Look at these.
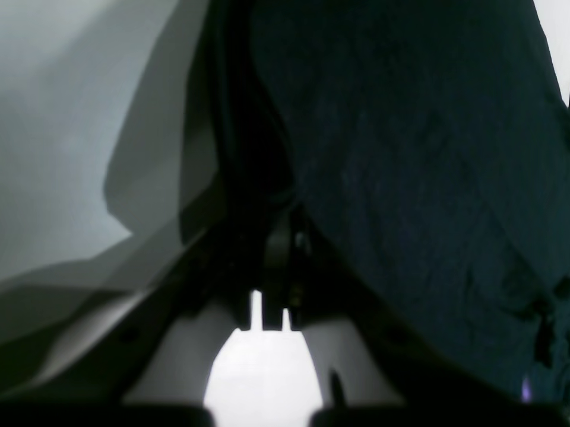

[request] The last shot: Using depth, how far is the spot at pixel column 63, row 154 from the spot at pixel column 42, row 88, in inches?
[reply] About 0.7 inches.
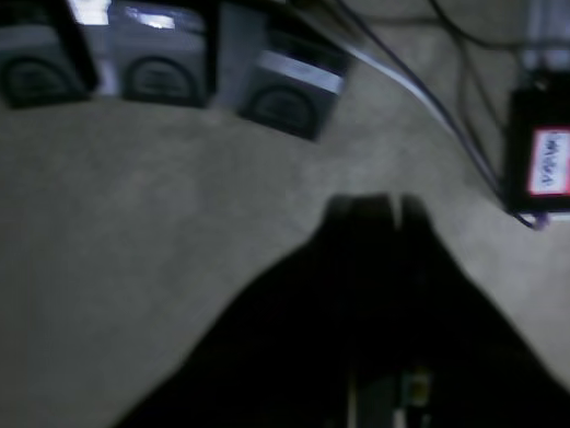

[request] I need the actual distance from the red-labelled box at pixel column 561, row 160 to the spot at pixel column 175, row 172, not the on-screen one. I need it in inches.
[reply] About 17.3 inches.
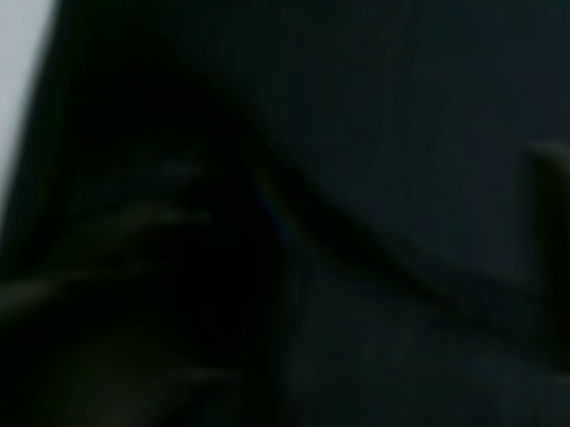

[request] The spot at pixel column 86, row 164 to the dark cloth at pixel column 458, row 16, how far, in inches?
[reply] About 5.9 inches.
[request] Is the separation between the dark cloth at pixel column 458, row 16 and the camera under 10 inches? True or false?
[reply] True.
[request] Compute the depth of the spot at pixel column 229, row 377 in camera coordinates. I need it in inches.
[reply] About 7.6 inches.
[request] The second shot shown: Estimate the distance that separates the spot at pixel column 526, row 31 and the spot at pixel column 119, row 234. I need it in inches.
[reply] About 21.6 inches.
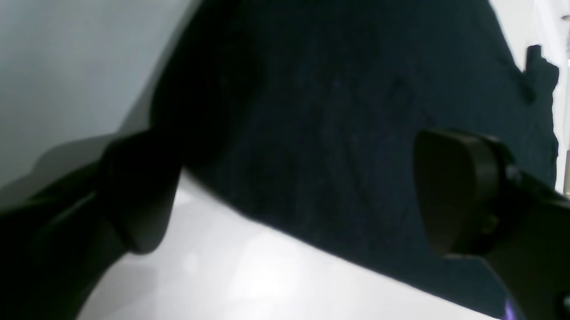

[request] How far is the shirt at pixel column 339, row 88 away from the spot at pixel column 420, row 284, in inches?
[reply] About 6.9 inches.
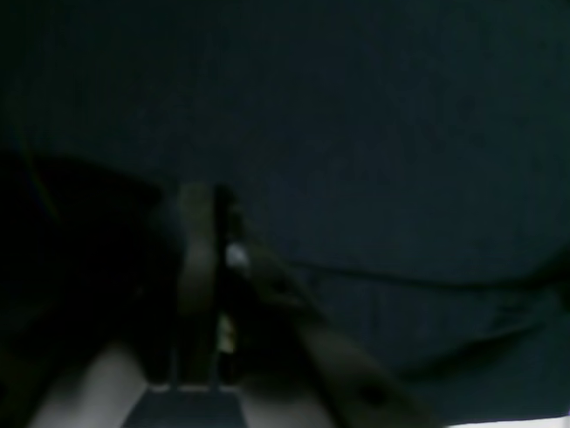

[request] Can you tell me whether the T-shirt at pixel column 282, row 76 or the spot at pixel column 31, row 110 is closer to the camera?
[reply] The spot at pixel column 31, row 110.
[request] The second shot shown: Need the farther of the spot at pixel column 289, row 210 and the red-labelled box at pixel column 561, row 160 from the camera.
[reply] The spot at pixel column 289, row 210.
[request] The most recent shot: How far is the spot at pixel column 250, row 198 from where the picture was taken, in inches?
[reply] About 8.9 inches.
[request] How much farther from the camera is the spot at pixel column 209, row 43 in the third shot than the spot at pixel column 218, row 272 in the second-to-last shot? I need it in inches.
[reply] 2.1 inches.
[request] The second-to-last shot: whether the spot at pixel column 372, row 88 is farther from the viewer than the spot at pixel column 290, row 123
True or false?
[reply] True.
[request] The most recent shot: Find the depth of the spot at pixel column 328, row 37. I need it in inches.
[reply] About 10.2 inches.
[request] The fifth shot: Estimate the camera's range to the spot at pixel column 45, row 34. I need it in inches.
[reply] About 6.8 inches.
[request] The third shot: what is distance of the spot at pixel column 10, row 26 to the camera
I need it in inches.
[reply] About 6.9 inches.
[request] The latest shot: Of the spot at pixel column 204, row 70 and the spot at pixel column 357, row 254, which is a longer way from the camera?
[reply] The spot at pixel column 357, row 254.
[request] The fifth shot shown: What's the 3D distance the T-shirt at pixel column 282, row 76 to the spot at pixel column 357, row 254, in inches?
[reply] About 4.0 inches.
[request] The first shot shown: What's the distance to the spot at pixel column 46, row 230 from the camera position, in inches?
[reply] About 3.3 inches.
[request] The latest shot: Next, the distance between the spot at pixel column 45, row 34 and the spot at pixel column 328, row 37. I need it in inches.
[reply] About 5.7 inches.
